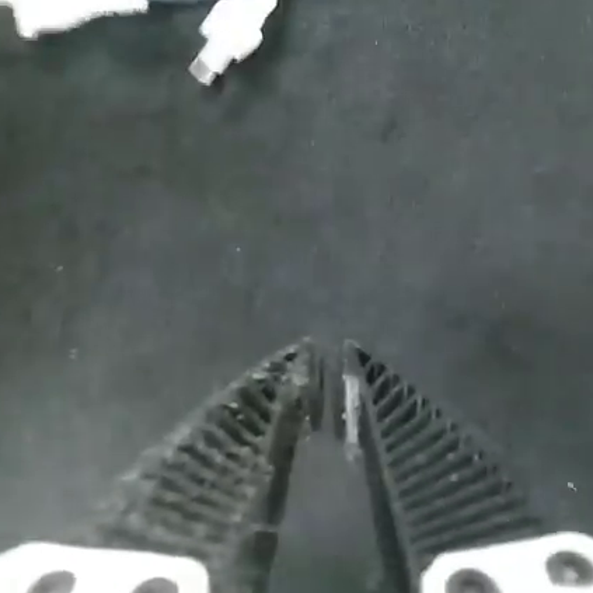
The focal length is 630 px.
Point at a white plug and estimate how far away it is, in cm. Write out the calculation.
Pixel: (232, 27)
Endpoints: (223, 0), (261, 26)
Size in pixels = √((261 − 223)² + (26 − 0)²) = 46 px
Physical size ≈ 1.4 cm
Distance = focal length × physical size / size in pixels = 630 × 1.4 / 46 = 19.2 cm
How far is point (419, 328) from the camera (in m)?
0.229
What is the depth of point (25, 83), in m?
0.203
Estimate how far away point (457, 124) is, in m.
0.234
